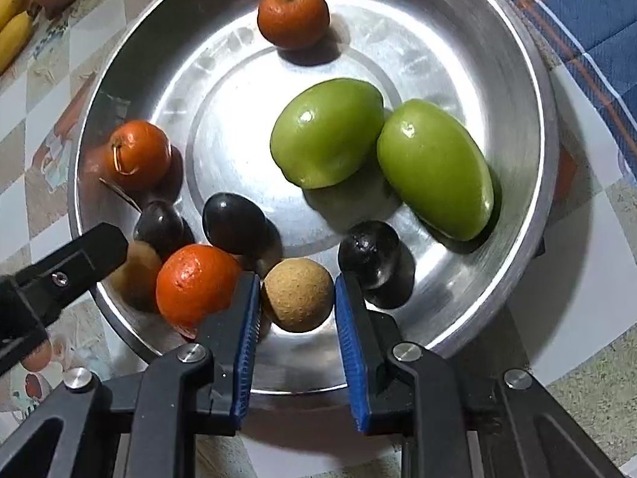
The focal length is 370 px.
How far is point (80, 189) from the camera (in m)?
0.18
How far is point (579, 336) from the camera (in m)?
0.11
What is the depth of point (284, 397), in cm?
11.6
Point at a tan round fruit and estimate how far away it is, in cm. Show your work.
Location: (299, 289)
Edges: (298, 258), (298, 332)
Size in the image = 332 - 258 = 74 px
True size ≈ 2.6 cm
Depth = focal length × true size / size in the image = 370 × 2.6 / 74 = 13.0 cm
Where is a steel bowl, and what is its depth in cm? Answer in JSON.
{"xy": [417, 23], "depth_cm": 16.8}
